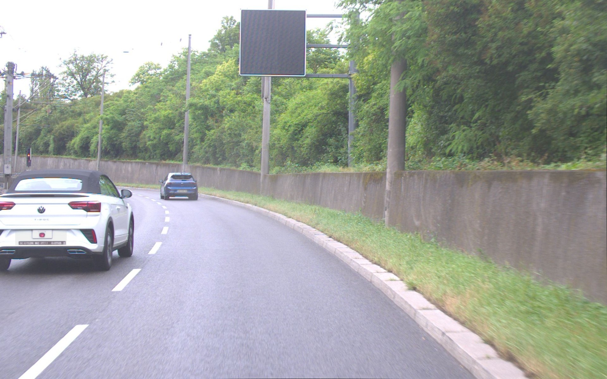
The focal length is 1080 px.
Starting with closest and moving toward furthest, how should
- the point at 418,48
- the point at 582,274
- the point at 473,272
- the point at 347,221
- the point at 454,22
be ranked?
1. the point at 582,274
2. the point at 473,272
3. the point at 454,22
4. the point at 418,48
5. the point at 347,221

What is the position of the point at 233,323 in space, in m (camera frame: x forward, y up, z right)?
(10.78, -1.36, -0.68)

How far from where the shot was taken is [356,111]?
139 feet

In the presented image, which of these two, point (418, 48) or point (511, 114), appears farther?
point (418, 48)

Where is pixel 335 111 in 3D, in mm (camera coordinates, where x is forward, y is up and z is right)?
(42356, 2875, 1341)

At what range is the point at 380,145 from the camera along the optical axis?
3398 centimetres

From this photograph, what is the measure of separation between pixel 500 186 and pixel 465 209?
218 cm

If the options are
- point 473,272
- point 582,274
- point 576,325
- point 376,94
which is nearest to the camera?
point 576,325

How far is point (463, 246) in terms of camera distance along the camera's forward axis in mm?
16177

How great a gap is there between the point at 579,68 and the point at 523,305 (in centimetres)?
590

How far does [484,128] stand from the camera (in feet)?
78.4

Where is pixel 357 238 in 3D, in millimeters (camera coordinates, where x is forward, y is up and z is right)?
(19906, -971, 1036)

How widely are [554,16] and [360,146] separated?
2150cm

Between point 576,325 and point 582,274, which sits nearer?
point 576,325

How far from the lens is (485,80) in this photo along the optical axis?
55.1 feet

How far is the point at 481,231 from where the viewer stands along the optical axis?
50.3 feet

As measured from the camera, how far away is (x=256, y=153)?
66.4m

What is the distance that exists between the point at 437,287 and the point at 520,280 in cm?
96

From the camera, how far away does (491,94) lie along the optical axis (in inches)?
807

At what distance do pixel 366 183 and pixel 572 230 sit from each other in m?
16.8

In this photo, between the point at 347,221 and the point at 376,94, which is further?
the point at 376,94

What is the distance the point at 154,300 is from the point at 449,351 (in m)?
4.62

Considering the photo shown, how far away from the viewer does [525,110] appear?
17.7 metres
